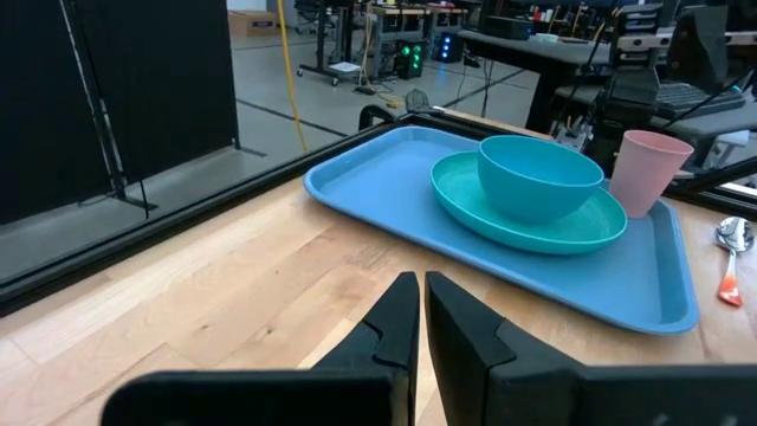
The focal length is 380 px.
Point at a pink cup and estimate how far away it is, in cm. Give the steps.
Pixel: (653, 155)
Edge pixels: (620, 151), (666, 186)
Apparent size = √((666 − 620)² + (186 − 151)²) = 58 px
Actual size ≈ 7.5 cm
Depth = focal length × actual size / apparent size = 380 × 7.5 / 58 = 49.1 cm
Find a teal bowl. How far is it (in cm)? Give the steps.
Pixel: (537, 184)
Edge pixels: (478, 170), (593, 193)
Apparent size = √((593 − 478)² + (193 − 170)²) = 117 px
Actual size ≈ 12.7 cm
Depth = focal length × actual size / apparent size = 380 × 12.7 / 117 = 41.2 cm
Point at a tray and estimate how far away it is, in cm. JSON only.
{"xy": [623, 283], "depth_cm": 40.4}
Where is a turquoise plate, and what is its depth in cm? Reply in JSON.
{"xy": [593, 226], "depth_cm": 47.7}
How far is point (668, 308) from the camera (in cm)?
36.5
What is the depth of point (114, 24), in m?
1.72
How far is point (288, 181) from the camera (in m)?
0.52
